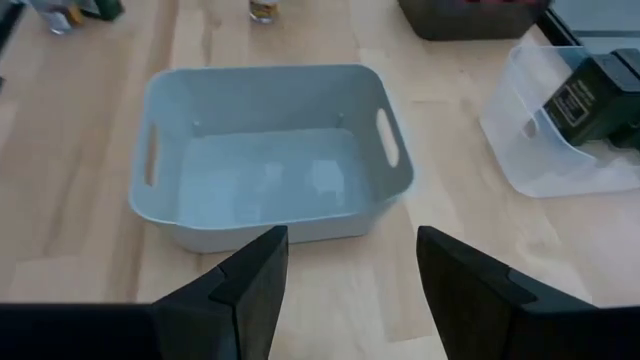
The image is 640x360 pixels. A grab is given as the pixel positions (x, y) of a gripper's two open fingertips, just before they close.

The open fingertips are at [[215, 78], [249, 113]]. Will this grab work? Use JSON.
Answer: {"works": true}

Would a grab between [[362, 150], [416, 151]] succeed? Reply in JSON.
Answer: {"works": true}

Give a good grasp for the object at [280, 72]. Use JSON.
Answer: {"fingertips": [[270, 221], [276, 257]]}

